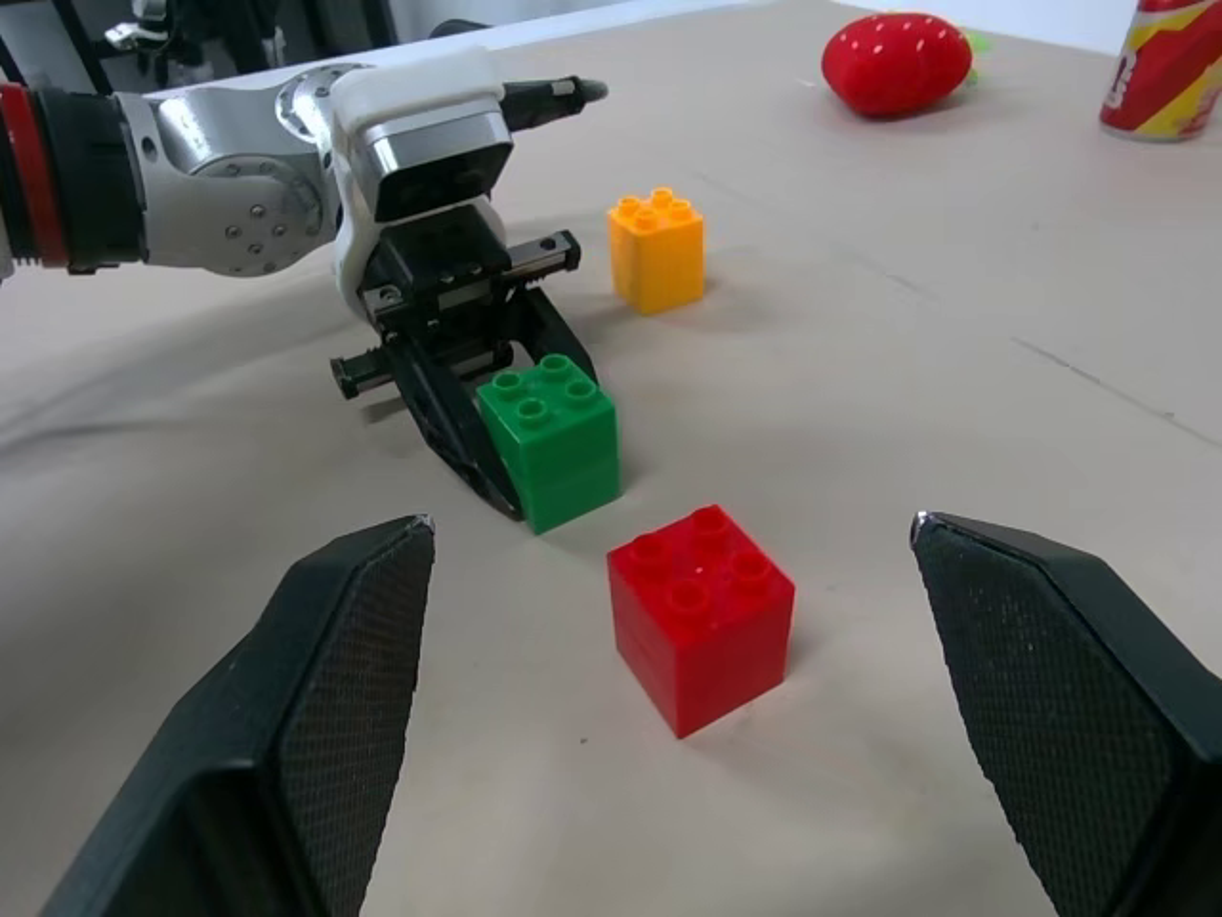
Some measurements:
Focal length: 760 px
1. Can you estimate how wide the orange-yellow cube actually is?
1.6 in
